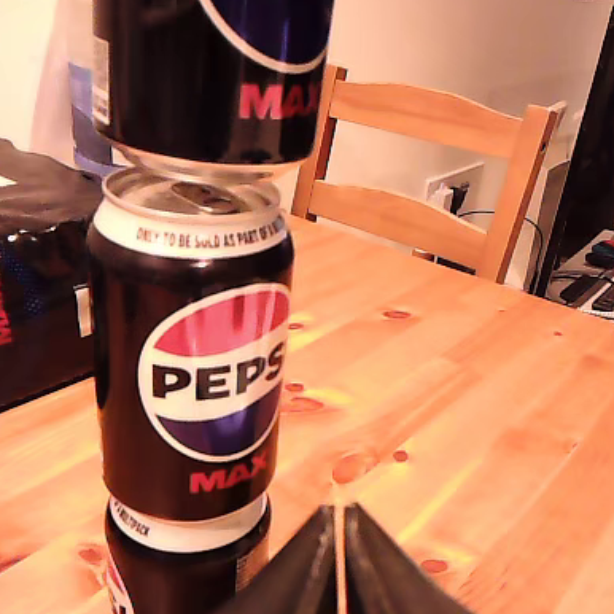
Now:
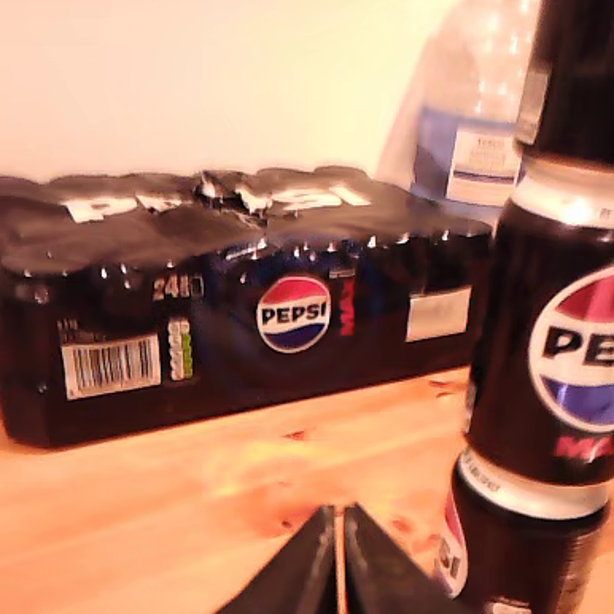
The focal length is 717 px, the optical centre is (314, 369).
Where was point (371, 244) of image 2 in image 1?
[12, 237]
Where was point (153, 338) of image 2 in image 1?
out of view
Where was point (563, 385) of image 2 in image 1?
[183, 423]
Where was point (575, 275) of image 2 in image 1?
[166, 311]
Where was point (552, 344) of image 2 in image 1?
[160, 384]
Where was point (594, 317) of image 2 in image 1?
[196, 351]
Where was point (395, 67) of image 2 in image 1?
[28, 18]
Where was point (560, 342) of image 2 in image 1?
[168, 381]
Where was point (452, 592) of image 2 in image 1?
out of view
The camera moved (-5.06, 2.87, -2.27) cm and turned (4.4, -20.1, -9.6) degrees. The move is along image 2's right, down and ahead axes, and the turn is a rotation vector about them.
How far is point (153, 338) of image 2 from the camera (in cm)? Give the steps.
Match in image 1: out of view, so can't triangulate
Depth by eye ≈ 46.9 cm
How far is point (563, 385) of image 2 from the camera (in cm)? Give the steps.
Match in image 1: (183, 423)
Lens distortion: small
Corrected for the turn = (183, 423) rotated by (-4.4, 20.1, 9.6) degrees = (424, 477)
Disparity in x = 424 − 563 = -139 px
Pixels from centre = 424 − 314 = 110 px
Depth = (focal length × move right − pixels from centre × move ahead) / disparity = (717 × (-5.06) − 110 × (-2.27)) / (-139) = (-3628.02 − (-249.7)) / (-139) = -3378.32 / (-139) = 24.3 cm
